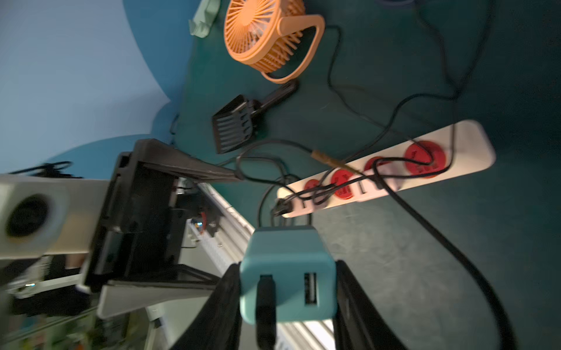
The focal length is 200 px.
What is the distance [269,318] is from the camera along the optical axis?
66mm

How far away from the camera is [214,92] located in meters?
0.549

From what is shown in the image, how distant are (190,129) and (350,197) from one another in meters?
0.562

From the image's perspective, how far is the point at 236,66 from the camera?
48.4cm

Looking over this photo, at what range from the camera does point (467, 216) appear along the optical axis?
7.88 inches

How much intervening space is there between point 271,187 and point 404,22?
301 millimetres

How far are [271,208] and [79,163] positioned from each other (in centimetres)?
66.9

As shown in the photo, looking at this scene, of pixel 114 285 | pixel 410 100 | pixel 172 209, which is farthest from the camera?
pixel 410 100

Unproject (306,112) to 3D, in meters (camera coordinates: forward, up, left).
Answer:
(0.336, 0.084, -0.044)

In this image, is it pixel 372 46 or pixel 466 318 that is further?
pixel 372 46

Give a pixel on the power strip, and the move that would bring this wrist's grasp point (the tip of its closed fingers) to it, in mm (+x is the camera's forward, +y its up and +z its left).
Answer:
(469, 142), offset (91, 71, -173)

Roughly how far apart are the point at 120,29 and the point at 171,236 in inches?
26.69

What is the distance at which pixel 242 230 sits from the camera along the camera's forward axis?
43.1 centimetres

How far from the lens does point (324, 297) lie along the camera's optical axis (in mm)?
79

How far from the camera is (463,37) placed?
0.683ft

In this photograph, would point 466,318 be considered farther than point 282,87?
No

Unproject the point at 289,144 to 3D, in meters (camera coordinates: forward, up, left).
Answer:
(0.353, 0.035, -0.017)

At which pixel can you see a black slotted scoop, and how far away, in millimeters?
[236,124], 434 millimeters

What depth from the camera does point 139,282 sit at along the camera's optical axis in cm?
14.1
